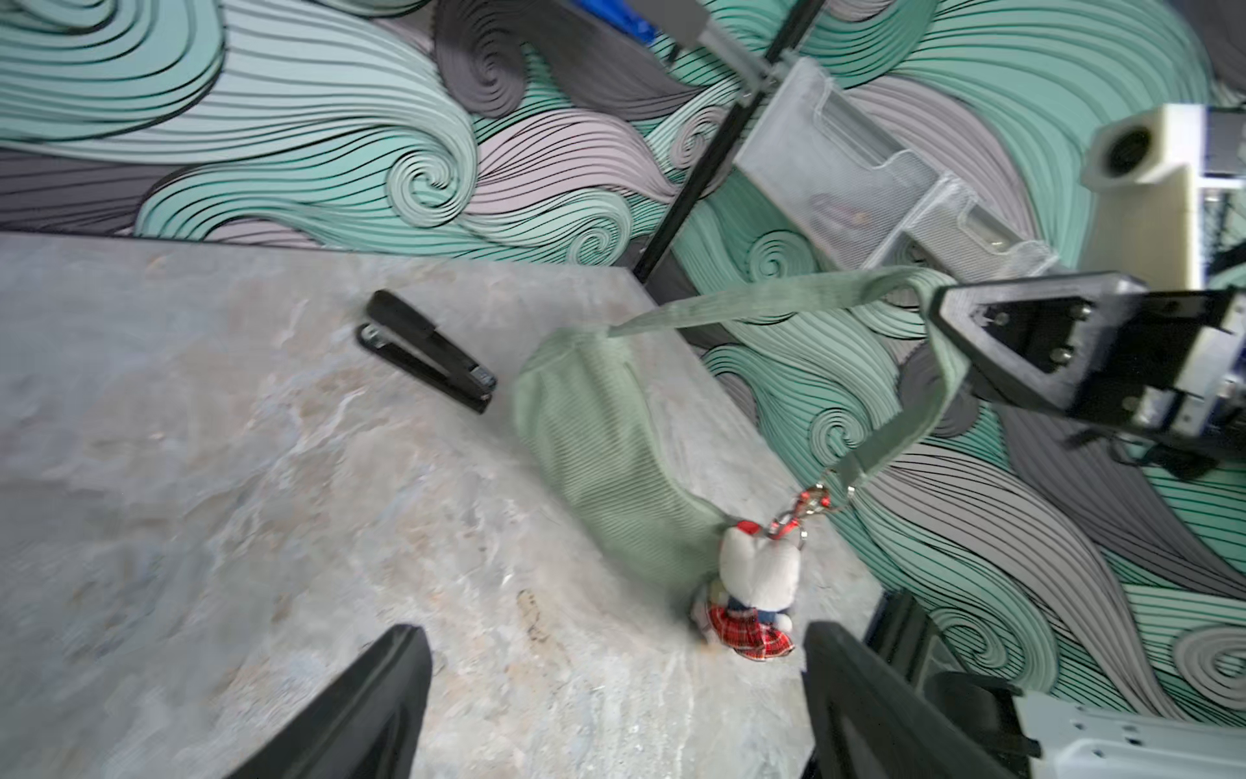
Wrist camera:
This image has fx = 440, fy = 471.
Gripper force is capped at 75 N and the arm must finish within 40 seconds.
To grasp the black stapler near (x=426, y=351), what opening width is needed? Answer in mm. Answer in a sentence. A grasp on the black stapler near (x=426, y=351) requires a jaw opening of about 56 mm.
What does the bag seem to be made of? It seems to be made of soft, ribbed fabric.
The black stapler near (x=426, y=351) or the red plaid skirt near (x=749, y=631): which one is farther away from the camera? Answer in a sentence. Between the black stapler near (x=426, y=351) and the red plaid skirt near (x=749, y=631), the object deeper in the scene is the black stapler.
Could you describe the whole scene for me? A mottled grey tabletop holds a black stapler and a pale green bag, whose strap is held up by a robot gripper on the right. A small plush charm in a red plaid outfit hangs from the strap by a clip. Behind the table is a backdrop of swirling green, grey and pinkish waves, with mesh containers near a dark post.
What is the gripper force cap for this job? 75 N
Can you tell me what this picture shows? A robot gripper holds the strap of a green fabric bag with a plush charm, over a table that also has a stapler on it.
